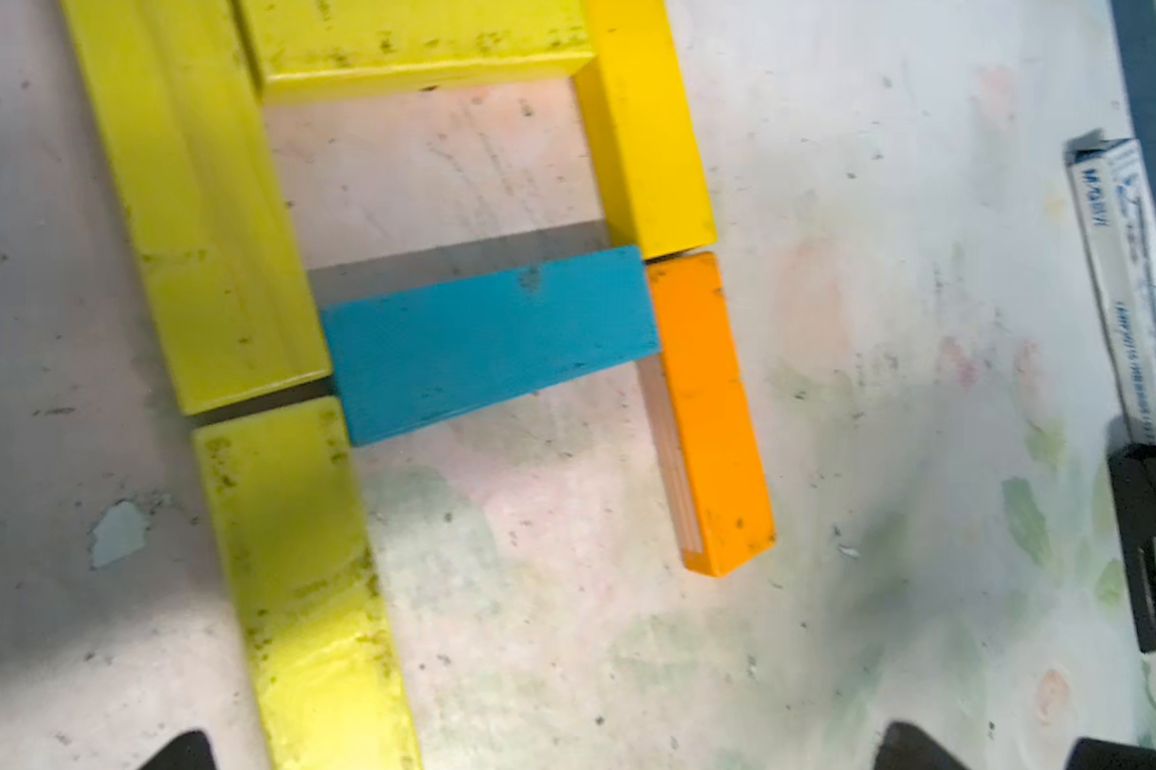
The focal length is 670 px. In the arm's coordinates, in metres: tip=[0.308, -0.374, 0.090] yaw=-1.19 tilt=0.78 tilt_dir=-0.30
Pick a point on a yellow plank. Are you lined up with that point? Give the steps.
Yellow plank: pixel (325, 628)
Where the gripper would land, going straight down: (398, 631)
Error right in the image ≈ -0.015 m
Error up in the image ≈ 0.002 m
Image right, in the arm's axes = (cos(yaw), sin(yaw)) = (cos(-1.19), sin(-1.19)) = (0.372, -0.928)
Image up, in the arm's axes = (-sin(yaw), cos(yaw)) = (0.928, 0.372)
Move = error right × image right + error up × image up = -0.015 × (0.372, -0.928) + 0.002 × (0.928, 0.372) = (-0.004, 0.015) m
Goal = tip + move = (0.308, -0.374) + (-0.004, 0.015) = (0.304, -0.359) m
Length of the move = √((-0.004)² + 0.015²) = 0.016 m
Lined up (within 0.02 m)? 0.016 < 0.02, so yes
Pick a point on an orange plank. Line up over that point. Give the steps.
Orange plank: pixel (714, 412)
Where the gripper would land, going straight down: (398, 631)
Error right in the image ≈ 0.095 m
Error up in the image ≈ 0.045 m
Image right, in the arm's axes = (cos(yaw), sin(yaw)) = (cos(-1.19), sin(-1.19)) = (0.372, -0.928)
Image up, in the arm's axes = (-sin(yaw), cos(yaw)) = (0.928, 0.372)
Move = error right × image right + error up × image up = 0.095 × (0.372, -0.928) + 0.045 × (0.928, 0.372) = (0.077, -0.071) m
Goal = tip + move = (0.308, -0.374) + (0.077, -0.071) = (0.385, -0.445) m
Length of the move = √(0.077² + (-0.071)²) = 0.105 m
Lined up before the move (within 0.02 m)? 0.105 ≥ 0.02, so no
